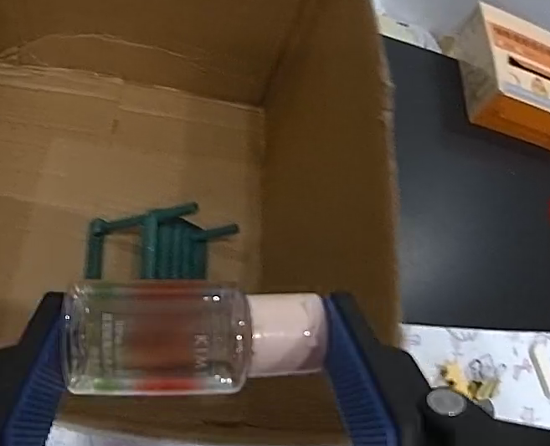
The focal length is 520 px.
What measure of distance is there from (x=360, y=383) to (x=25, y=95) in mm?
409

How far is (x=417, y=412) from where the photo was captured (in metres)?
0.083

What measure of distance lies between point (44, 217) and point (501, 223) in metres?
0.451

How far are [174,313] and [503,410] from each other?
1.474 feet

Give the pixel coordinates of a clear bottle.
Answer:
(155, 340)

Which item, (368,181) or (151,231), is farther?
(151,231)

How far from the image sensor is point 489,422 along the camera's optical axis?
7.9 centimetres

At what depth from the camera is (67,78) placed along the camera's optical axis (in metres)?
0.418

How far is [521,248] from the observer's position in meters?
0.522

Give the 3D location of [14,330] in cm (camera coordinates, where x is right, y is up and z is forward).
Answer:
(-18.6, -8.3, 33.5)

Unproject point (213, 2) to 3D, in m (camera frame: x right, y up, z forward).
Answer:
(-0.043, 0.164, 0.357)

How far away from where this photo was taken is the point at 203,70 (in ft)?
1.408

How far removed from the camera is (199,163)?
42.8 cm

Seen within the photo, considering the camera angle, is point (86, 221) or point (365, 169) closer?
point (365, 169)

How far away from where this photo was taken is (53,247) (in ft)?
1.201

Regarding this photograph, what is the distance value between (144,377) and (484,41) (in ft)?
1.867

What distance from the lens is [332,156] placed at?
0.289 metres

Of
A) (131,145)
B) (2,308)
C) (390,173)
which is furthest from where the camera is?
(131,145)
